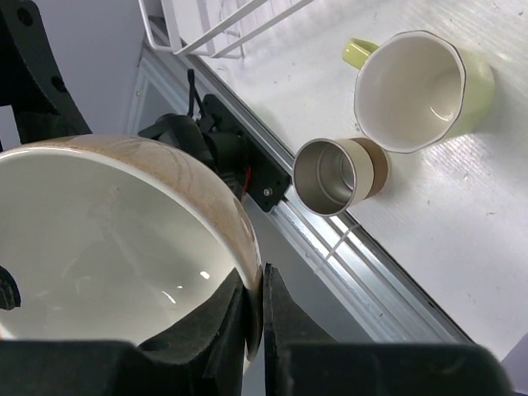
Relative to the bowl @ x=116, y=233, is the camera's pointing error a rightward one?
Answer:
yes
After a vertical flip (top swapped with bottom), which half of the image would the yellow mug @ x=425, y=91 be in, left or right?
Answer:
right
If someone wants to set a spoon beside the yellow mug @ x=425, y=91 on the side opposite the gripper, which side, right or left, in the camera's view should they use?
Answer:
right
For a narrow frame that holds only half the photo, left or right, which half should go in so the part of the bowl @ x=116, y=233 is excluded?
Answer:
right
